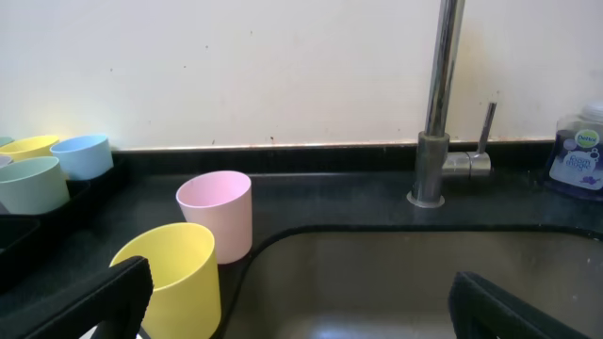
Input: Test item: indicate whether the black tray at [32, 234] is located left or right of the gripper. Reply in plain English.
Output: Aligning the TCP with the black tray at [32, 234] requires a shift to the left.
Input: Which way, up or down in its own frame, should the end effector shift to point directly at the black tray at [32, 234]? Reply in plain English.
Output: For pointing at the black tray at [32, 234], the required vertical shift in the end effector's frame is down.
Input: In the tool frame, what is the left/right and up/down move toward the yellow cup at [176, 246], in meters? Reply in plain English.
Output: Aligning the claw with the yellow cup at [176, 246] in the end effector's frame takes 0.111 meters left and 0.108 meters down.
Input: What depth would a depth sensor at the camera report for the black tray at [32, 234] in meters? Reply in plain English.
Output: The distance from the camera to the black tray at [32, 234] is 0.349 meters.
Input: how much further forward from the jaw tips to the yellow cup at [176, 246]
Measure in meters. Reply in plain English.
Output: Counting only the direction the gripper points, the yellow cup at [176, 246] is ahead of the jaw tips by 0.135 meters.
